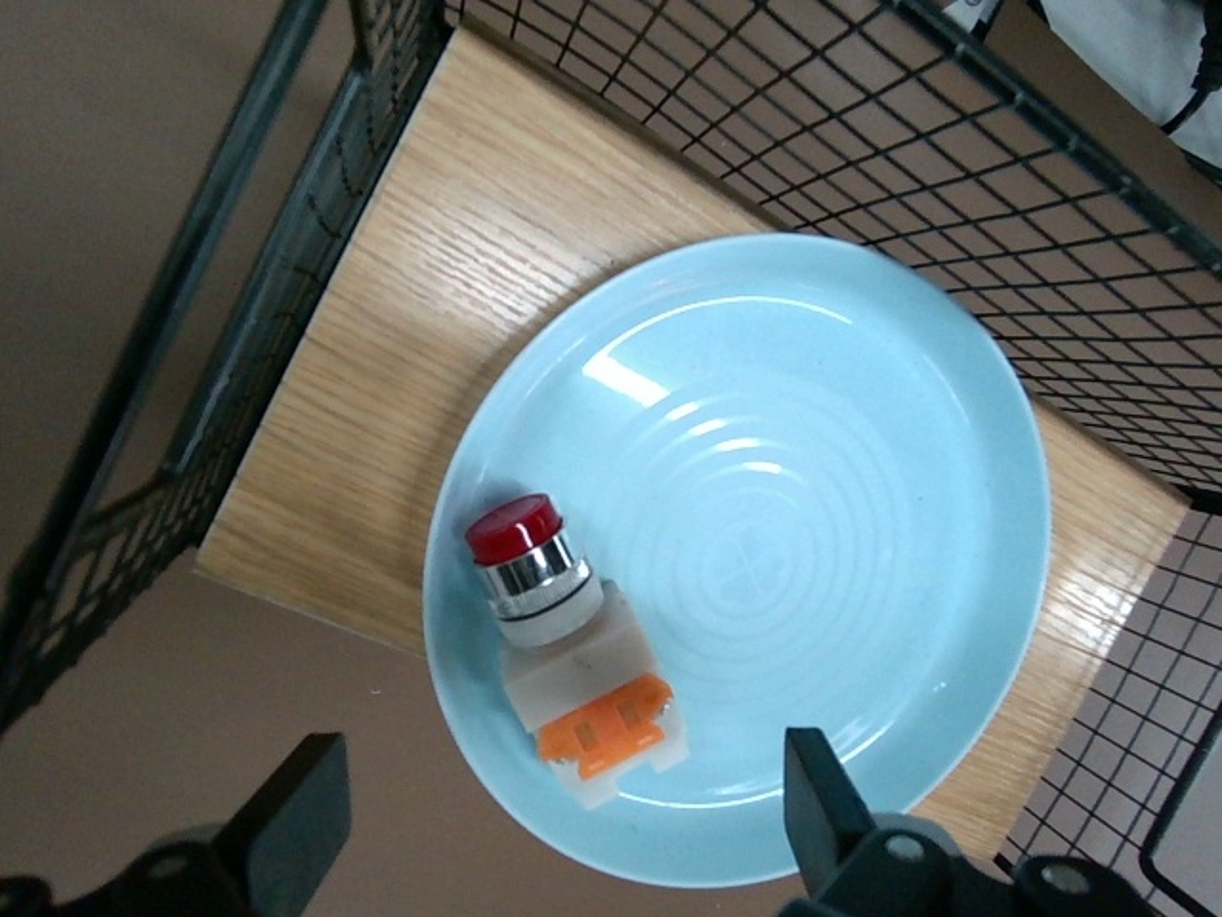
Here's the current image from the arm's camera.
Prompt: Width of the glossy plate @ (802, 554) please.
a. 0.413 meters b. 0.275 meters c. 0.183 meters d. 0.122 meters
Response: c.

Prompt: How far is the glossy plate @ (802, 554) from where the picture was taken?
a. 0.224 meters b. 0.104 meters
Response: a.

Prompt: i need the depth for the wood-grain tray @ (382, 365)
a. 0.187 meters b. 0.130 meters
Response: a.

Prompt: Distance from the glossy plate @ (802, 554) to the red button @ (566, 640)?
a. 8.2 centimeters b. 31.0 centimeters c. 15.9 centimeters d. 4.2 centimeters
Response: a.

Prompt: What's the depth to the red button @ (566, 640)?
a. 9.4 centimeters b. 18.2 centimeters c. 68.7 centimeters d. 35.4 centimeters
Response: b.

